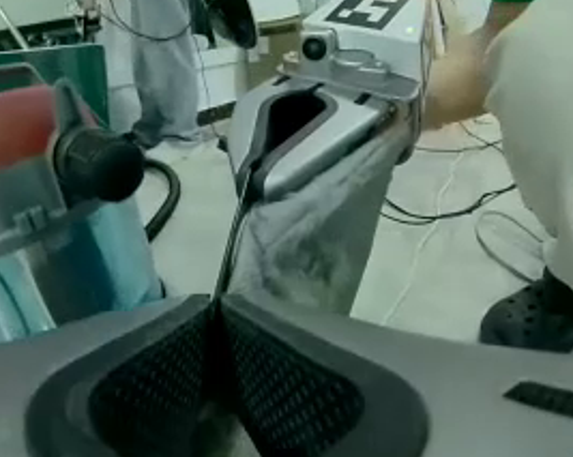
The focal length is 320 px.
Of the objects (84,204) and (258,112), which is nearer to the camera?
(258,112)

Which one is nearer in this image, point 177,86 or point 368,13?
point 368,13

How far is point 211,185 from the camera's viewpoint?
1.06m

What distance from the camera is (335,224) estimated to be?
16.4 centimetres

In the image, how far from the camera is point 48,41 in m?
1.11

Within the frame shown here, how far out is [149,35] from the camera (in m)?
0.98

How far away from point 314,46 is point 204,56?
1718 mm

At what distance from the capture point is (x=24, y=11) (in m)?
0.95

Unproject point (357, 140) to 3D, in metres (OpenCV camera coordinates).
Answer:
(0.041, -0.047, 0.179)

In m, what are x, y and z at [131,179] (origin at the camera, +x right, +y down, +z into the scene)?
(-0.119, -0.035, 0.231)

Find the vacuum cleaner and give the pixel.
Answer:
(20, 215)

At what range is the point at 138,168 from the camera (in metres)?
0.23

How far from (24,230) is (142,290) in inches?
7.25

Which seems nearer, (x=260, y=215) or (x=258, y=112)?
(x=260, y=215)

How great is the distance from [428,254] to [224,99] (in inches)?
60.89

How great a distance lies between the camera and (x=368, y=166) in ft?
0.57

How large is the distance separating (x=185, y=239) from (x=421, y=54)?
0.72 metres

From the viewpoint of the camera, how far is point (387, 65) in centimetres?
20.2
